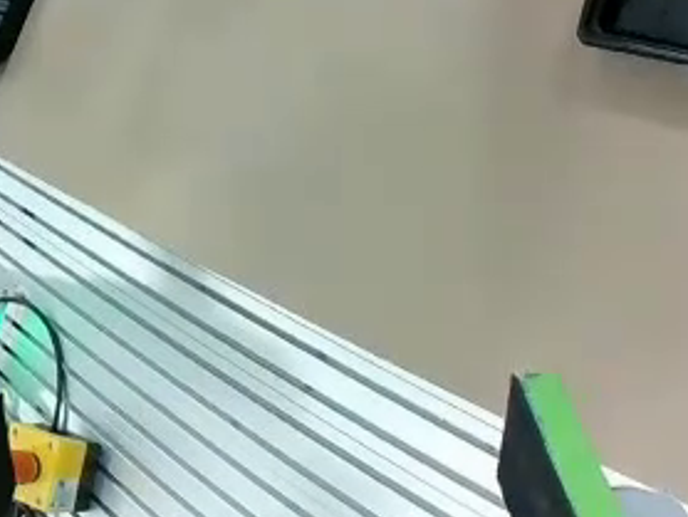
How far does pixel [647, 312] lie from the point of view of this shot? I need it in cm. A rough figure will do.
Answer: 44 centimeters.
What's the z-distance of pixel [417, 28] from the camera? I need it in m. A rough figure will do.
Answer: 0.55 meters.
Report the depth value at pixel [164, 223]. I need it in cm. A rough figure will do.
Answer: 65 centimeters.
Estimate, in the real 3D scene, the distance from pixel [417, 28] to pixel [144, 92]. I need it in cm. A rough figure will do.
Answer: 25 centimeters.
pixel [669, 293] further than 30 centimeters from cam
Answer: Yes.
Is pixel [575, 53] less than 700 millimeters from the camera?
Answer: Yes.
